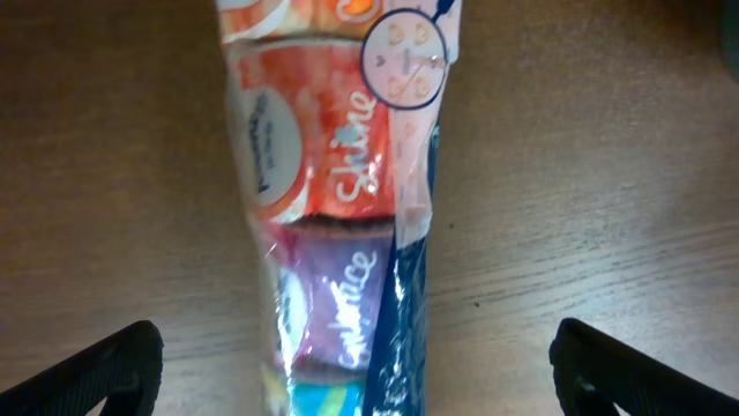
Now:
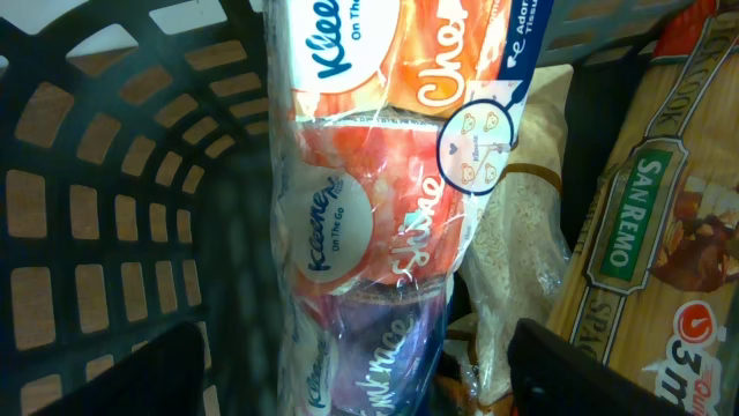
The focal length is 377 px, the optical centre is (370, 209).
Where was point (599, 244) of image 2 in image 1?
out of view
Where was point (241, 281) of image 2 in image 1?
out of view
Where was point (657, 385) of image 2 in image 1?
out of view
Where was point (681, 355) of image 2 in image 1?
out of view
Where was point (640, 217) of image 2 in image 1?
out of view
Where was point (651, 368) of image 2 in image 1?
out of view
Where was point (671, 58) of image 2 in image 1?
out of view
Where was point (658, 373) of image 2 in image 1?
out of view
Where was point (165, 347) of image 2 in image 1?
on the gripper
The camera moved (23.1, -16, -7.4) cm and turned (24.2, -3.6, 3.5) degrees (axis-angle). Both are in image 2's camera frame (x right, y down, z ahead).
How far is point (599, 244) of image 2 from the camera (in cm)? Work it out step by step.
Same point in image 1: out of view, so can't triangulate
Depth by eye ≈ 18.5 cm
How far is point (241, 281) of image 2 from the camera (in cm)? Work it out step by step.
Same point in image 1: out of view, so can't triangulate
Depth by eye ≈ 23.4 cm
